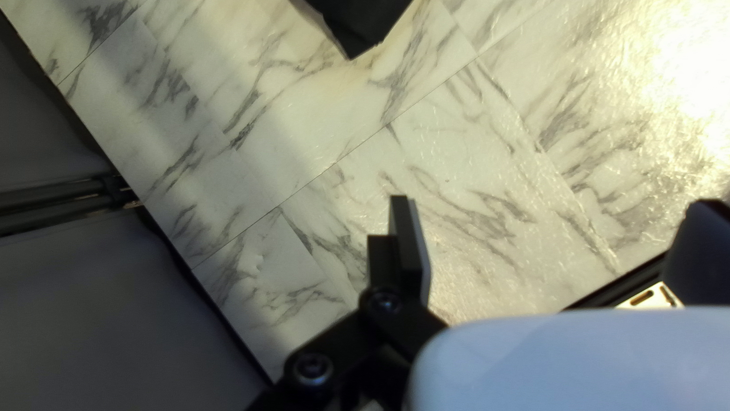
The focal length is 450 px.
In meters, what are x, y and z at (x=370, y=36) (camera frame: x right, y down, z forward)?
(0.006, -0.189, 0.517)

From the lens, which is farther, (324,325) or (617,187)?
(324,325)

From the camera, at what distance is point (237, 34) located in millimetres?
568

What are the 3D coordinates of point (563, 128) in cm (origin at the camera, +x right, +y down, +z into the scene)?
(22.7, -8.8, 53.1)

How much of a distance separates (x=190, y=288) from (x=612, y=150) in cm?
56.0

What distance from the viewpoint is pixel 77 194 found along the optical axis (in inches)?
21.73

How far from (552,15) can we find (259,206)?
16.25 inches

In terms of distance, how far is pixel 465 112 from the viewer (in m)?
0.544

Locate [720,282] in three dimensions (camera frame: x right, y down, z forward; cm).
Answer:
(9.8, 2.1, 12.8)

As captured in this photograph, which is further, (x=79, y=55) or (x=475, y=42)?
(x=79, y=55)

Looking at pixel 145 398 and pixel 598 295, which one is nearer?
pixel 145 398

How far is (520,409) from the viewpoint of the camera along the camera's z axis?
63 millimetres

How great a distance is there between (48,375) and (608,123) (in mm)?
632

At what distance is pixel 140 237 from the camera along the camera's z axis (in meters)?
0.602

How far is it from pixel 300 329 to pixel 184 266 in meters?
0.184

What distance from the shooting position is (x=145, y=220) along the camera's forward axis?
2.043 feet

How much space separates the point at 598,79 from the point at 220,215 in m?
0.486

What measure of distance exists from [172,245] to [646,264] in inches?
23.62

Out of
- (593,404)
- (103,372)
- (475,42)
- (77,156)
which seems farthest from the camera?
(77,156)

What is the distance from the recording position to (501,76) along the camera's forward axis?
20.97 inches

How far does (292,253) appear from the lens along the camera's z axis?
0.599 metres

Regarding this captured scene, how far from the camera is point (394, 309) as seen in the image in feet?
0.327

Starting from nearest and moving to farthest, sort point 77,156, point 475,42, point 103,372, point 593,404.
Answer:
1. point 593,404
2. point 103,372
3. point 475,42
4. point 77,156
